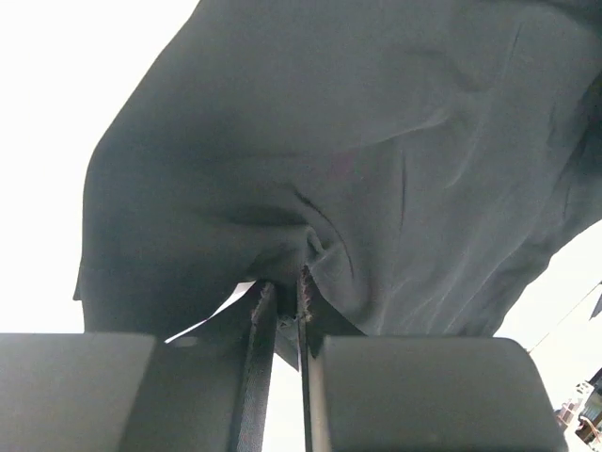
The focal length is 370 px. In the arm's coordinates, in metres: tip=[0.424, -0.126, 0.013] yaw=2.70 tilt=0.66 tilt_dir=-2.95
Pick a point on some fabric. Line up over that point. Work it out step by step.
Fabric: pixel (404, 150)
Where the gripper would land: (286, 270)
Error right in the picture ≈ 0.063 m
Error up in the picture ≈ 0.038 m
Picture right, in the arm's axes = (cos(yaw), sin(yaw)) = (cos(2.70), sin(2.70)) = (-0.904, 0.427)
Picture up, in the arm's axes = (-sin(yaw), cos(yaw)) = (-0.427, -0.904)
Move = error right × picture right + error up × picture up = 0.063 × (-0.904, 0.427) + 0.038 × (-0.427, -0.904) = (-0.073, -0.007) m
Goal = tip + move = (0.424, -0.126) + (-0.073, -0.007) = (0.351, -0.133) m
Distance to move = √((-0.073)² + (-0.007)²) = 0.073 m
Lined up to begin with (within 0.02 m)? 0.073 ≥ 0.02, so no
